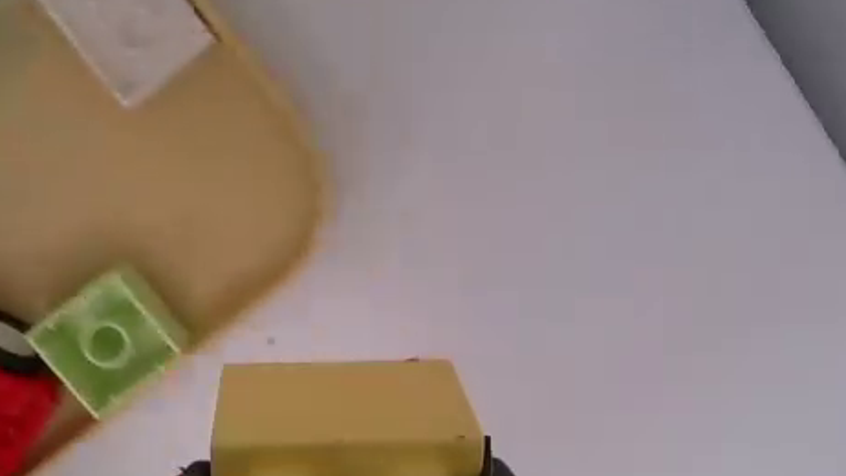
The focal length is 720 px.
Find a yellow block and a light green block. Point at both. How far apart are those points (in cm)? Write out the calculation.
Yellow block: pixel (345, 462), depth: about 8.4 cm
Light green block: pixel (105, 339), depth: about 20.4 cm
Offset in the image plane: about 6.5 cm
Depth offset = 20.4 - 8.4 = 12.0 cm
Distance = sqrt(offset in the image plane^2 + depth offset^2) = sqrt(6.5^2 + 12.0^2) = 13.6 cm
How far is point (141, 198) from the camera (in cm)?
21.6
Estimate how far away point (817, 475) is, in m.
0.25
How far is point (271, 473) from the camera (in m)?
0.08
